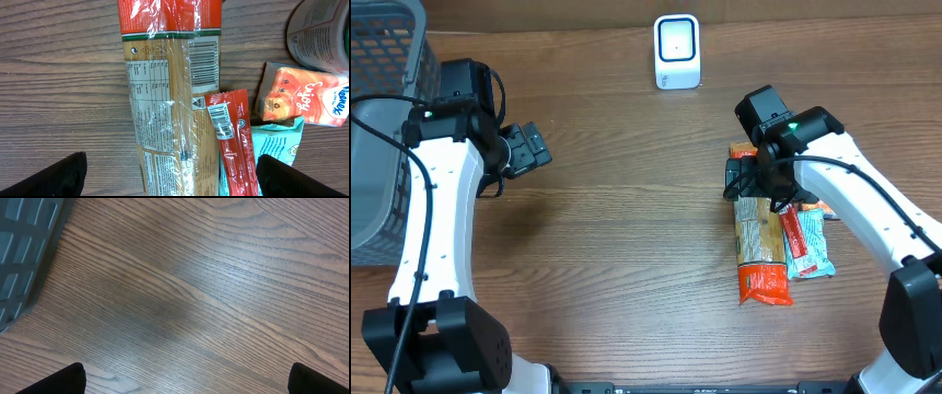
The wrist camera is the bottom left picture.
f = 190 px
Q1. Is the gap between the fingertips and the basket @ (17, 252) smaller than 0.07 m? (Y/N)
A1. N

